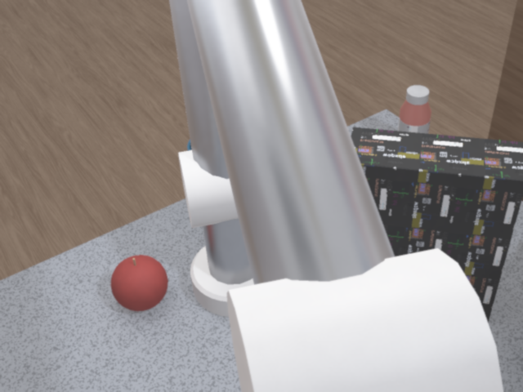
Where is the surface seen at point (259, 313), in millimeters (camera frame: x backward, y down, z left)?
(-248, 43, 1)

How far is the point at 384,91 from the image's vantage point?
2.794 m

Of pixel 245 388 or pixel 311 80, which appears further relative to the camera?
pixel 311 80

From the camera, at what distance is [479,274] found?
724mm

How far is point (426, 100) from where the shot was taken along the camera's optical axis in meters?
0.939

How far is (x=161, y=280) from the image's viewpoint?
30.87 inches

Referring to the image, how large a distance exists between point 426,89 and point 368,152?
312 millimetres

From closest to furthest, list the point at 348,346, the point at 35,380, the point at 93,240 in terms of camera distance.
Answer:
the point at 348,346
the point at 35,380
the point at 93,240

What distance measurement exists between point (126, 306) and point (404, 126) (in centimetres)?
45.7

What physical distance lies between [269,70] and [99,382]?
0.522 m

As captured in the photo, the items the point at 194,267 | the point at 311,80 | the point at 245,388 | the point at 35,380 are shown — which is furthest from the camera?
the point at 194,267

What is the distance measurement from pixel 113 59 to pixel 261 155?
2940 millimetres

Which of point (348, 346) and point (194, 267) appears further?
point (194, 267)

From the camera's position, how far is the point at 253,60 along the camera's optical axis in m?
0.325

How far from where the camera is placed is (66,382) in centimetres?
73.8

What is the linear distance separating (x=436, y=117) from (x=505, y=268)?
74.48 inches

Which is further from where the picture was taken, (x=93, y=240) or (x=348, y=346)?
(x=93, y=240)

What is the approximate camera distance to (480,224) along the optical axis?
0.678 meters

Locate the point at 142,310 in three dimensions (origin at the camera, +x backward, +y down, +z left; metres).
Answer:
(-0.791, 0.133, 0.138)

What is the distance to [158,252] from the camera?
2.886ft

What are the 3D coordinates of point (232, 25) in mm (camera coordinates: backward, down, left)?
(-341, -85, 14)

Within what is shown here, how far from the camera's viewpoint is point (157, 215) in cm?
93.4

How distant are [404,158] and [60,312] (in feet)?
1.450
